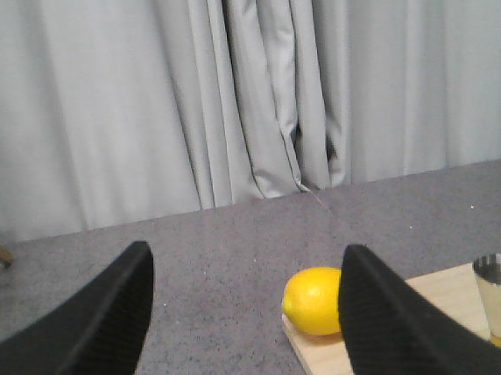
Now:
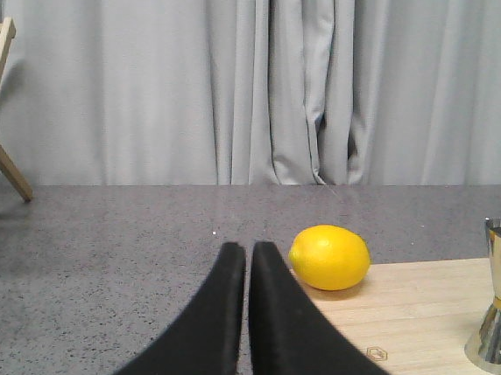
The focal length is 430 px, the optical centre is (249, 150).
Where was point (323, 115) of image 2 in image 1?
[297, 125]
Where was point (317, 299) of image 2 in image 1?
[316, 346]
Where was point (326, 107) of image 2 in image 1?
[299, 116]
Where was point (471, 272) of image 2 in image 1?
[464, 282]
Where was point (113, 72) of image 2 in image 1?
[74, 115]
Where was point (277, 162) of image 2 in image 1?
[258, 176]
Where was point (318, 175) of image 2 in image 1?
[301, 183]
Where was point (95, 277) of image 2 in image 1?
hidden
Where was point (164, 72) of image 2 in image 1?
[127, 108]
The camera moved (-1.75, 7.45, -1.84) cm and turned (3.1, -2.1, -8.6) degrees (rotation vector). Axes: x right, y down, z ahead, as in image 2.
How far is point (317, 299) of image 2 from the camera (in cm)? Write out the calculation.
Match in image 1: (316, 346)
Lens distortion: small
With the camera's turn undone = (316, 346) rotated by (-3.1, 2.1, 8.6) degrees = (301, 385)
Shift in y = 385 − 299 = 86 px
Pixels from centre = 385 − 150 = 235 px
Depth = (focal length × move down − pixels from centre × move ahead) ÷ shift = (430 × 7.45 − 235 × (-1.84)) ÷ 86 = (3203.5 − (-432.4)) ÷ 86 = 3635.9 ÷ 86 = 42.3 cm
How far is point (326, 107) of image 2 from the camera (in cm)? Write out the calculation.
Match in image 1: (299, 116)
Lens distortion: small
With the camera's turn undone = (299, 116) rotated by (-3.1, 2.1, 8.6) degrees = (318, 148)
Shift in y = 148 − 107 = 41 px
Pixels from centre = 148 − 150 = -2 px
Depth = (focal length × move down − pixels from centre × move ahead) ÷ shift = (430 × 7.45 − (-2) × (-1.84)) ÷ 41 = (3203.5 − 3.68) ÷ 41 = 3199.82 ÷ 41 = 78.0 cm
